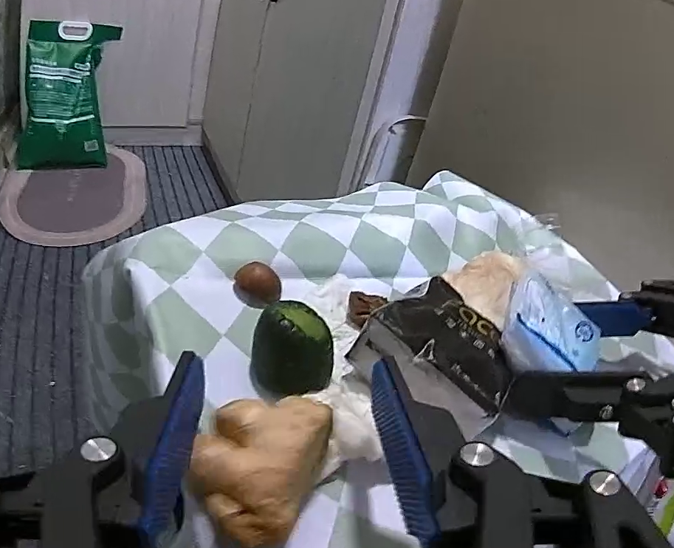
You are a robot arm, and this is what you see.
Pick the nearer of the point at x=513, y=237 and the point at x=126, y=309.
The point at x=126, y=309.
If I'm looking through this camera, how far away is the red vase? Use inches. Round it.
I don't see any red vase in this image.
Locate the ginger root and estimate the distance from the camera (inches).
x=262, y=463, 4 inches
